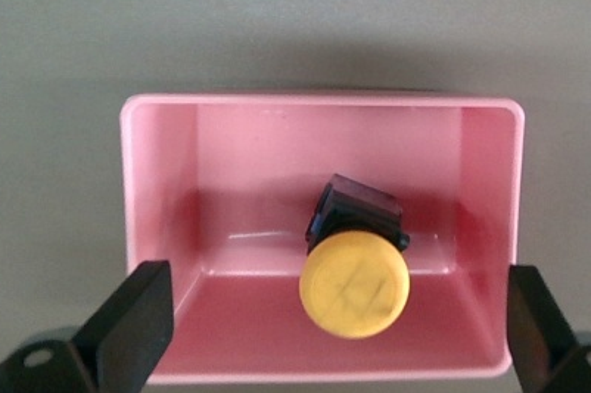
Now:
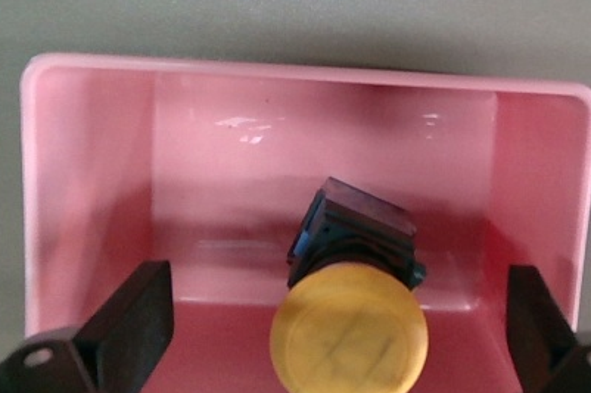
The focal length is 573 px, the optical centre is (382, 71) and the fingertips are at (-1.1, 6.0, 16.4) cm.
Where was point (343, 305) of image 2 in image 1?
[349, 259]
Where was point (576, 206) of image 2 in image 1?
[511, 187]
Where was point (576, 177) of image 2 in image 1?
[511, 168]
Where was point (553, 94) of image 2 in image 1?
[491, 107]
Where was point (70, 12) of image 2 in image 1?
[129, 56]
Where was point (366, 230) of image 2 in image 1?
[364, 211]
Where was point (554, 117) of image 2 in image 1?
[493, 123]
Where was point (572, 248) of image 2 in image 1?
[510, 217]
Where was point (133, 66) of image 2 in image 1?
[189, 101]
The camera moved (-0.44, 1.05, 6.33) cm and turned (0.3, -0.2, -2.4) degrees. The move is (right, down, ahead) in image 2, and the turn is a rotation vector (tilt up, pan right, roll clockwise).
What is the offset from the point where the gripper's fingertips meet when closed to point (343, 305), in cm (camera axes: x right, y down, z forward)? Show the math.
Same point in image 1: (349, 259)
Lens distortion: small
With the camera's turn undone = (349, 259) rotated by (-0.3, 0.2, 2.4) degrees = (343, 261)
Disparity in y = 261 − 305 = -44 px
Pixels from centre = 261 − 71 = 190 px
Depth = (focal length × move down − pixels from centre × move ahead) / disparity = (573 × 1.05 − 190 × 6.33) / (-44) = (601.65 − 1202.7) / (-44) = -601.05 / (-44) = 13.7 cm
Right of the camera = (x − centre x) × depth / focal length = (343 − 382) × 13.7 / 573 = -0.9 cm
Down from the camera = (y − centre y) × depth / focal length = (305 − 71) × 13.7 / 573 = 5.6 cm
Offset = (right, down, depth) − fingertips = (-0.9, 5.6, 13.7) − (-1.1, 6.0, 16.4) = (0.2, -0.4, -2.7) cm
Between the fingers? maybe
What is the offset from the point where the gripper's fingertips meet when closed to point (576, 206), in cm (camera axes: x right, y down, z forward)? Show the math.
Same point in image 1: (511, 187)
Lens distortion: small
With the camera's turn undone = (511, 187) rotated by (-0.3, 0.2, 2.4) degrees = (508, 196)
Disparity in x = 508 − 576 = -68 px
Pixels from centre = 508 − 382 = 126 px
Depth = (focal length × move right − pixels from centre × move ahead) / disparity = (573 × (-0.44) − 126 × 6.33) / (-68) = (-252.12 − 797.58) / (-68) = -1049.7 / (-68) = 15.4 cm
Right of the camera = (x − centre x) × depth / focal length = (576 − 382) × 15.4 / 573 = 5.2 cm
Down from the camera = (y − centre y) × depth / focal length = (206 − 71) × 15.4 / 573 = 3.6 cm
Offset = (right, down, depth) − fingertips = (5.2, 3.6, 15.4) − (-1.1, 6.0, 16.4) = (6.3, -2.4, -1.0) cm
Between the fingers? no
